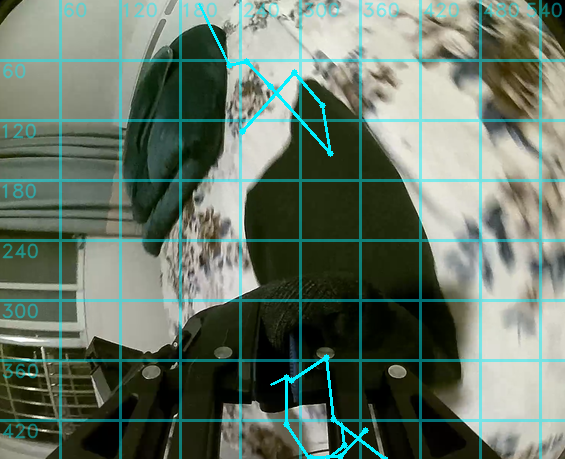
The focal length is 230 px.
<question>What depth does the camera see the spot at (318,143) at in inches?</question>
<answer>Along the camera's viewing axis, the spot at (318,143) is 13.0 inches out.</answer>
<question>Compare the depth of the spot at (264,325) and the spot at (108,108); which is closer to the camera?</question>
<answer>Checking the spot at (264,325) against the spot at (108,108), the one with less depth is the spot at (264,325).</answer>
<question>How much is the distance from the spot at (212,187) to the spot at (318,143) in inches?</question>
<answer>Measured point to point, the spot at (212,187) and the spot at (318,143) are 16.2 inches apart.</answer>
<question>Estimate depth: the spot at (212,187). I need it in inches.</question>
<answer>The distance from the camera to the spot at (212,187) is 25.7 inches.</answer>
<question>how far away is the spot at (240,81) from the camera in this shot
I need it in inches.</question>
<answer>The spot at (240,81) appears at a camera distance of 23.0 inches.</answer>
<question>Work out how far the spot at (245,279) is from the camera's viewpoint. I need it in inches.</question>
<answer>The spot at (245,279) sits 18.7 inches from the camera.</answer>
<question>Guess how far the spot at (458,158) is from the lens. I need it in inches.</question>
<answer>The camera sees the spot at (458,158) at a depth of 7.3 inches.</answer>
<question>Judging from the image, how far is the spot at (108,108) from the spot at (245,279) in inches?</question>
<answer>Going straight from the spot at (108,108) to the spot at (245,279) covers 67.8 inches.</answer>
